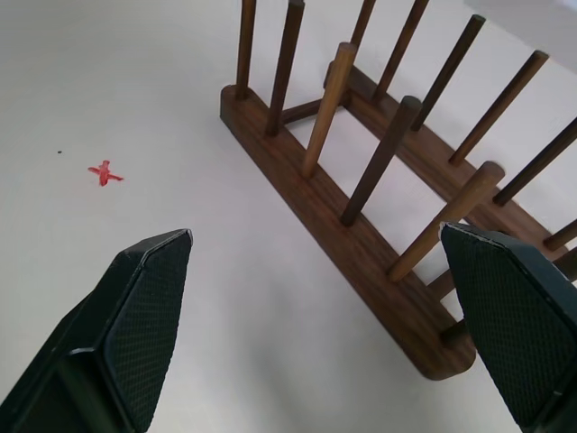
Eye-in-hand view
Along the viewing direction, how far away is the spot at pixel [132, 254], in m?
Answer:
0.074 m.
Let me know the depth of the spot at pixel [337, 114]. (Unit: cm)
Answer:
26.9 cm.
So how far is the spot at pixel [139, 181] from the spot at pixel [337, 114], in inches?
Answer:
5.9 in.
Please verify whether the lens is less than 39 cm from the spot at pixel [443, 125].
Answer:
Yep.
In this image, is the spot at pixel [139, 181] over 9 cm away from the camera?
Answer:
Yep.
